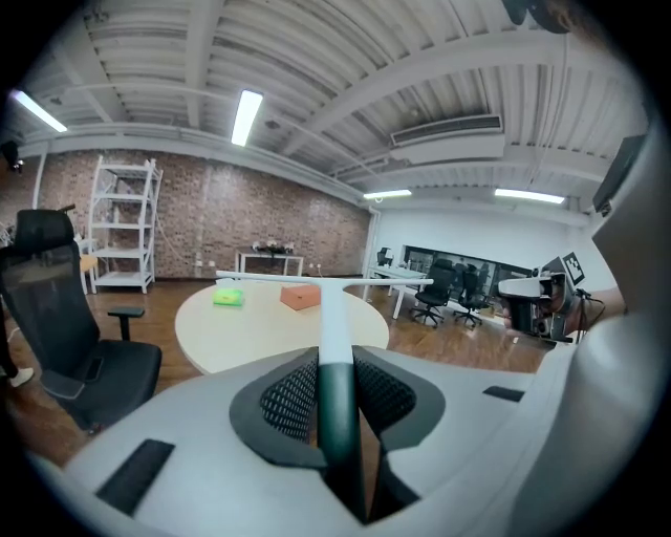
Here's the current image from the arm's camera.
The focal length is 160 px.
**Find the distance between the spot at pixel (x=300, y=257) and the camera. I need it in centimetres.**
300 centimetres.

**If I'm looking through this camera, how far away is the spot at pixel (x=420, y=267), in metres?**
4.36 metres.

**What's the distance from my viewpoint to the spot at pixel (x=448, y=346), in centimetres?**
178 centimetres.

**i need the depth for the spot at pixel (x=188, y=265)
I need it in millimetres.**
2327 millimetres.

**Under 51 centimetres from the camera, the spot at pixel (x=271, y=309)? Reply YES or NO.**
NO.

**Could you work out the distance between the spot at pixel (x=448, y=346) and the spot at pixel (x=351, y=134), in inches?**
143 inches.

